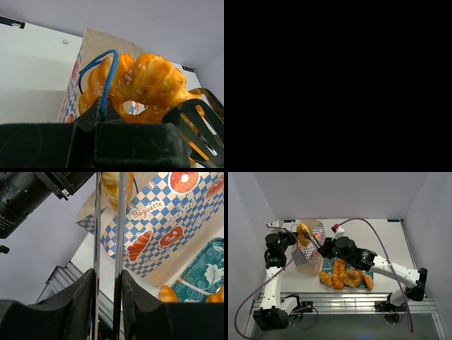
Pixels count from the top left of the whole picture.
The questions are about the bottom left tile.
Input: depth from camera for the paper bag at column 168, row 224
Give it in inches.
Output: 10.7 in.
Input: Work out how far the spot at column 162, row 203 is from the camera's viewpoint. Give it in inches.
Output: 9.7 in.
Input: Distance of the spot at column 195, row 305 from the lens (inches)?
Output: 1.3 in.
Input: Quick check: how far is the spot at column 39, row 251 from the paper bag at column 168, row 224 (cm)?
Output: 51.6 cm.
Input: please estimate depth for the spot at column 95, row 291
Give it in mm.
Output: 136 mm.
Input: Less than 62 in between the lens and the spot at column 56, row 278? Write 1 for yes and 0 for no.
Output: 1
